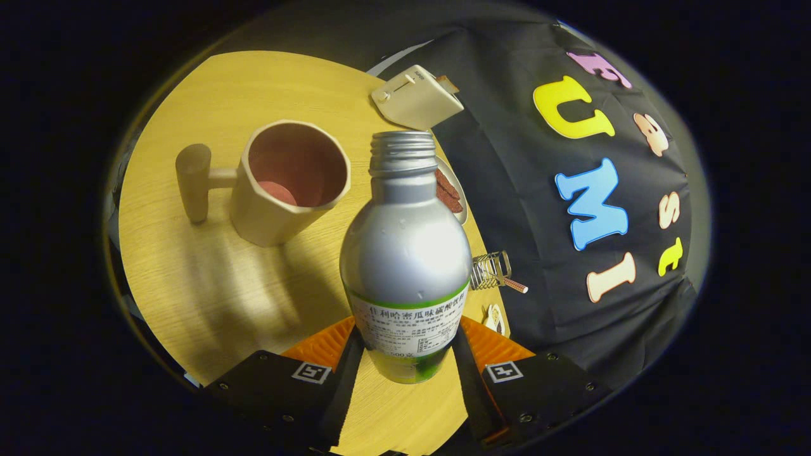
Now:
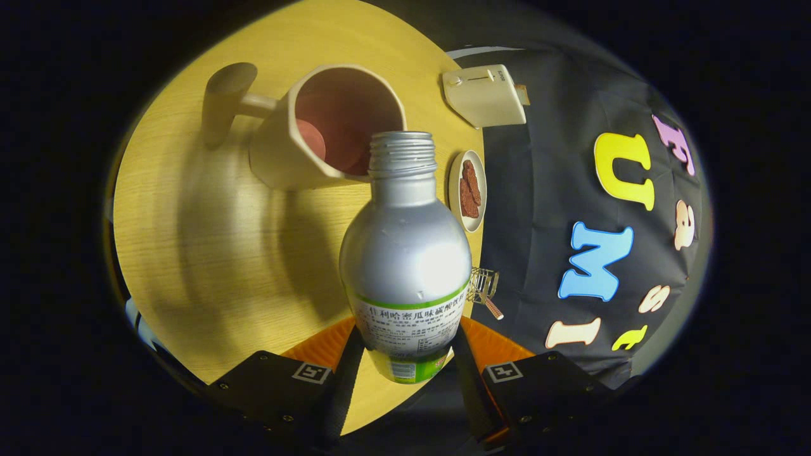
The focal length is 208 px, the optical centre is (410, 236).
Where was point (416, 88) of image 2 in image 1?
[349, 116]
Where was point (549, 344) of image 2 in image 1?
[594, 298]
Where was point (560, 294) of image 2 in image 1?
[577, 246]
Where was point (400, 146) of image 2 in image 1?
moved
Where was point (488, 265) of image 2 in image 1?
[494, 248]
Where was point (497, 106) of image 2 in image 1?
[432, 104]
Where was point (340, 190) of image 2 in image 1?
[322, 231]
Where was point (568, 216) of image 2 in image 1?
[545, 173]
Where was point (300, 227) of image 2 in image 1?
[298, 272]
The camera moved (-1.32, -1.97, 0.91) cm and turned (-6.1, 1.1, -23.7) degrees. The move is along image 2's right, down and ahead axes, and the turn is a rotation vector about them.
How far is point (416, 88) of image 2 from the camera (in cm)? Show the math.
Same point in image 1: (349, 116)
Lens distortion: too large to triangulate
Depth ≈ 32.1 cm
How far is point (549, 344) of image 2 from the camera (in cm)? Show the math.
Same point in image 1: (594, 298)
Lens distortion: too large to triangulate
Depth ≈ 61.2 cm
